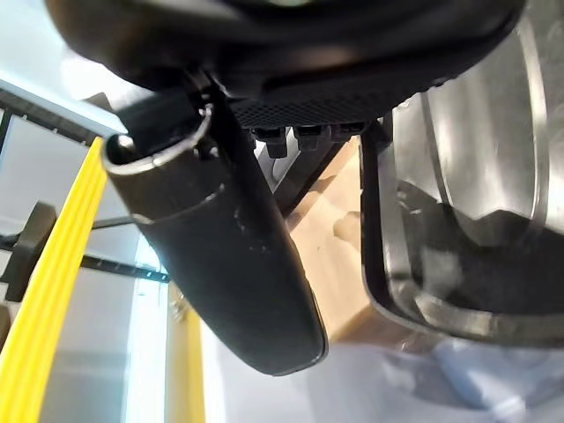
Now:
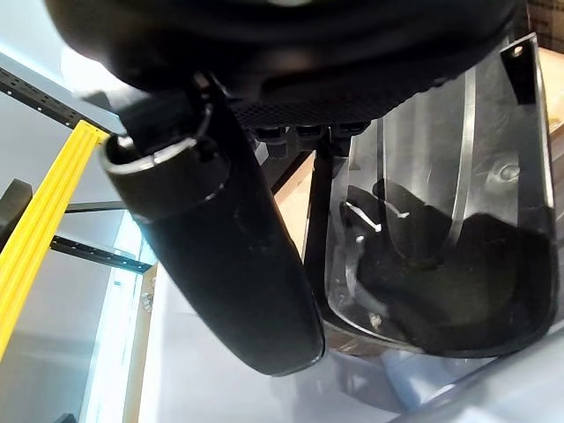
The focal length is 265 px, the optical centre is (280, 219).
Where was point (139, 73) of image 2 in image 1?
on the gripper
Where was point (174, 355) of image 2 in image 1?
[231, 362]
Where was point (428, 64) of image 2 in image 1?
on the gripper
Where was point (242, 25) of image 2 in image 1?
on the gripper
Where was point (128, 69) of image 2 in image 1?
on the gripper
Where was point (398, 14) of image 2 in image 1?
on the gripper
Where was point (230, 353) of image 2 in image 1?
hidden
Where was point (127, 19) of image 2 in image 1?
on the gripper
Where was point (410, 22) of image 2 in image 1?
on the gripper
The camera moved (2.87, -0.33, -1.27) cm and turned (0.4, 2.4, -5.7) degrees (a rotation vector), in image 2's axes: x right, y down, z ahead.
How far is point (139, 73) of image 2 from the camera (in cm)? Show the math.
Same point in image 1: it moves with the camera, so can't triangulate
Estimated depth ~ 5.2 cm
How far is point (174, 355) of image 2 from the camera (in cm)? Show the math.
Same point in image 1: (231, 362)
Lens distortion: small
With the camera's turn undone = (231, 362) rotated by (-0.4, -2.4, 5.7) degrees = (205, 360)
Parallax in x = 205 - 174 = 31 px
Pixels from centre = 205 - 280 = -75 px
Depth = (focal length * move right - pixels from centre * move ahead) / parallax = (265 * 2.87 - (-75) * (-1.27)) / 31 = (760.55 - 95.25) / 31 = 665.3 / 31 = 21.5 cm
